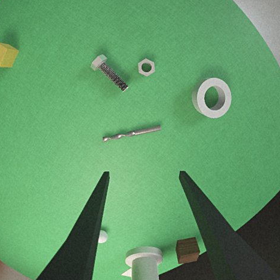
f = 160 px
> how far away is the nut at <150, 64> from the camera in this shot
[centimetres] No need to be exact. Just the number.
18
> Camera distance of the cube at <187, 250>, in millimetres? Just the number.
277
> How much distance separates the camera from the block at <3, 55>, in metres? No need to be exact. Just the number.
0.14
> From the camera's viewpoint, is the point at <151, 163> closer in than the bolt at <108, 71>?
nope
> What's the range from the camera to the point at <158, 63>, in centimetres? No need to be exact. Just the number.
19
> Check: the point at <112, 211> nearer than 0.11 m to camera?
nope
